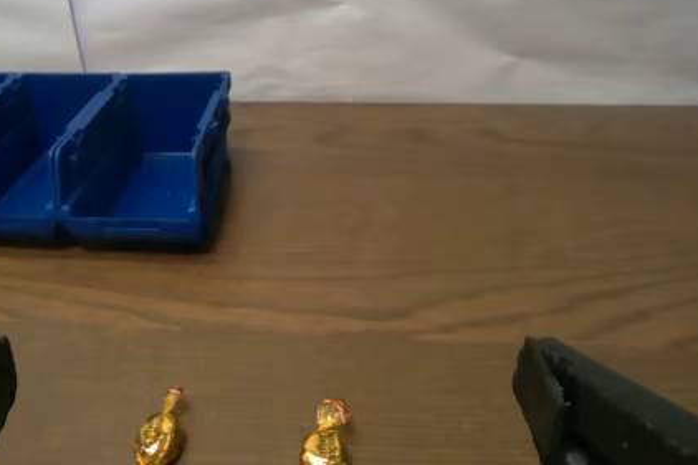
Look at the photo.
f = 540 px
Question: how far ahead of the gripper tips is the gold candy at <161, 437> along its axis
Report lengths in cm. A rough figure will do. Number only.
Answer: 9

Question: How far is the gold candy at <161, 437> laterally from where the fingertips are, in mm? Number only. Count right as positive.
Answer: -54

